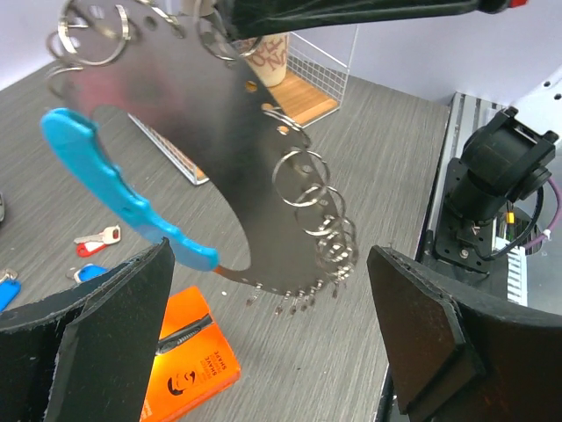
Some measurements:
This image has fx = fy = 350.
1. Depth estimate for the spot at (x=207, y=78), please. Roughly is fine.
12 centimetres.
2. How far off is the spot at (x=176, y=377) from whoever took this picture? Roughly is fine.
31 centimetres.
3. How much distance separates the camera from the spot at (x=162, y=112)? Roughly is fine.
14 centimetres.
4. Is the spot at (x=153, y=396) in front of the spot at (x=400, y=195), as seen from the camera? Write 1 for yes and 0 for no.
1
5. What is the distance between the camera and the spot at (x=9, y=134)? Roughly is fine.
50 centimetres.
